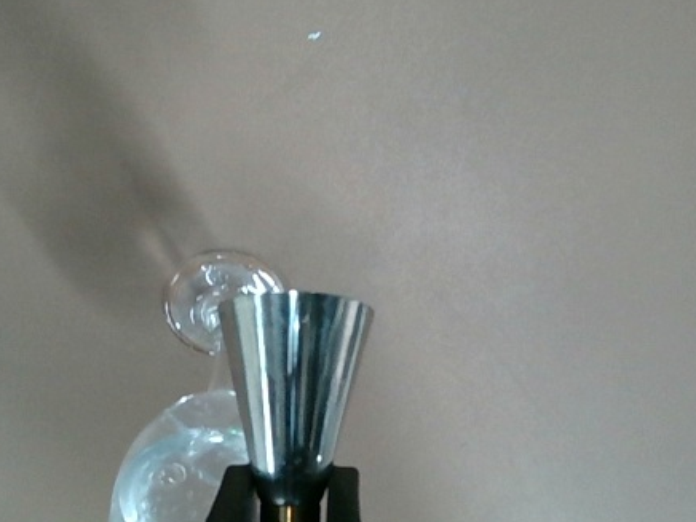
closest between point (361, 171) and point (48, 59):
point (48, 59)
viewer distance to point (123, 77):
0.288 m
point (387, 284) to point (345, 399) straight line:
0.218 m
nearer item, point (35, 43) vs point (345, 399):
point (345, 399)
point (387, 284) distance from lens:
0.364 m
